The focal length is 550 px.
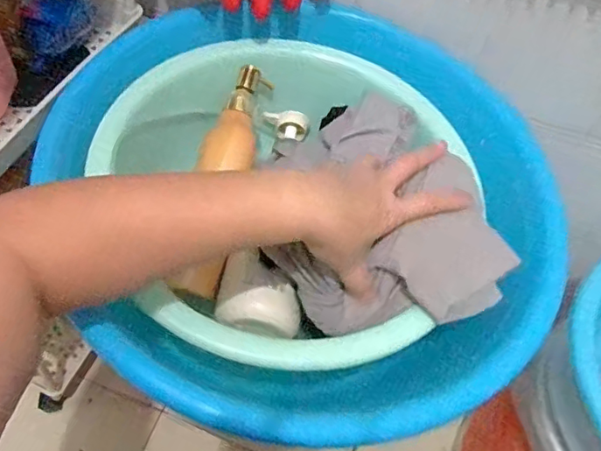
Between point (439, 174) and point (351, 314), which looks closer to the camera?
point (351, 314)

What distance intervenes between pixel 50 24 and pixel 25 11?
30 mm

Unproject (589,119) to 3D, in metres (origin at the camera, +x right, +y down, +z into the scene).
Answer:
(0.321, -0.120, 0.670)

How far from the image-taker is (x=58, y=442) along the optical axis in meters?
0.787

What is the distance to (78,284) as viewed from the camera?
11.71 inches

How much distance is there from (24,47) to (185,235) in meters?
0.347

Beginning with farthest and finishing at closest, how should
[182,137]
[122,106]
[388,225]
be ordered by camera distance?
1. [182,137]
2. [122,106]
3. [388,225]

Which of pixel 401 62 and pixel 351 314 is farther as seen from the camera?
pixel 401 62

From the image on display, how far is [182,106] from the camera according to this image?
569mm

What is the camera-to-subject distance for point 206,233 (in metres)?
0.344

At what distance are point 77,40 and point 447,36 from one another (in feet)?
1.353

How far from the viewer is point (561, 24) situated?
1.978 feet

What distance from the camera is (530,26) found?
0.611 metres

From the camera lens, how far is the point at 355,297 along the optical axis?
0.466 metres

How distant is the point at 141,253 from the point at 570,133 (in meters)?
0.560

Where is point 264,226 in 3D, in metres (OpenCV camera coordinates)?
(-0.026, 0.001, 0.364)

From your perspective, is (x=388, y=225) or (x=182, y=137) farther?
(x=182, y=137)

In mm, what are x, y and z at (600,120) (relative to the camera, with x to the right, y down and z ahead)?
(331, -118, 667)

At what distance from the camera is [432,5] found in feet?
2.037

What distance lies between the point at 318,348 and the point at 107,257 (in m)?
0.194

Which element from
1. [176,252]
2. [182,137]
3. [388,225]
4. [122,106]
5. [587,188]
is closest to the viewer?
[176,252]

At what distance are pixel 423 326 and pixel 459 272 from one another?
0.051m

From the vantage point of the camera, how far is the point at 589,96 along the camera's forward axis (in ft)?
2.139
